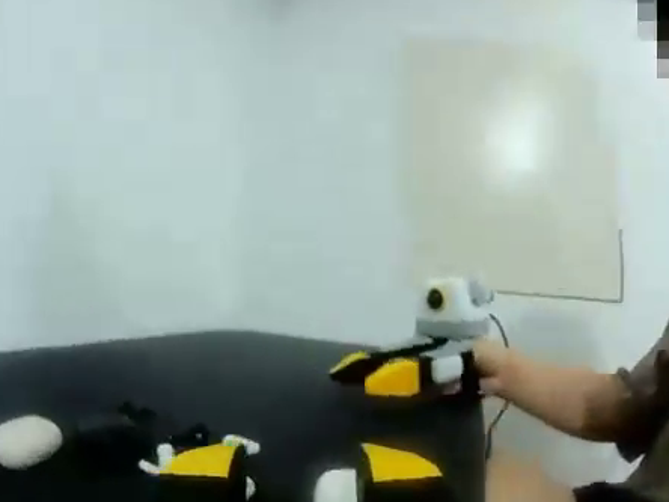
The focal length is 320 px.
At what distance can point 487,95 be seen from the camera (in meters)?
0.712

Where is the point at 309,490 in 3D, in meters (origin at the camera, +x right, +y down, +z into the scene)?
(-0.012, 0.143, 0.153)

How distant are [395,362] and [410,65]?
854 mm

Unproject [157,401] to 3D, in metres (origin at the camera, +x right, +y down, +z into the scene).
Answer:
(-0.183, 0.152, 0.267)

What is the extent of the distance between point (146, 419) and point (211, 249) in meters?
0.647

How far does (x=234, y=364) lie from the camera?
467mm

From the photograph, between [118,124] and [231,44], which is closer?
[118,124]

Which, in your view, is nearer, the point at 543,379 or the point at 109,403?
the point at 109,403

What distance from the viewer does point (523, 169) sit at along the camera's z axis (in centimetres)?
66.9

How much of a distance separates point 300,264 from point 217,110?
0.510m

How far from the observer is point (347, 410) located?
0.987ft

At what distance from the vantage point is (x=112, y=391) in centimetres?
26.7

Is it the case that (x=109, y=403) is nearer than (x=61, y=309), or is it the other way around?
(x=109, y=403)

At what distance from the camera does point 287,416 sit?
0.903 feet

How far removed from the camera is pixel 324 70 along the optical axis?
88.9cm

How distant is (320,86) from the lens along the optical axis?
888 mm

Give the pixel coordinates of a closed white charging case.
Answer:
[24, 440]

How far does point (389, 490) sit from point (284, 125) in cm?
96.5
